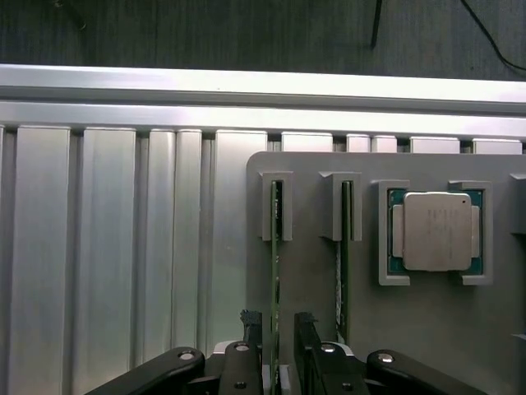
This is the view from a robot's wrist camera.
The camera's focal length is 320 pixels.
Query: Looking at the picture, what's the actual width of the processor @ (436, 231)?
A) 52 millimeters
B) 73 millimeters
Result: A)
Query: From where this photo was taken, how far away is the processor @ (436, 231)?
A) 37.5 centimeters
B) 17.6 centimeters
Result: B)
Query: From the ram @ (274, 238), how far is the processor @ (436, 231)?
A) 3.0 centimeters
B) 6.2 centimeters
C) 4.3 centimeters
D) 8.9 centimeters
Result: D)
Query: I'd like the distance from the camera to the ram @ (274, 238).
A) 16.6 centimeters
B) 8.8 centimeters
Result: A)
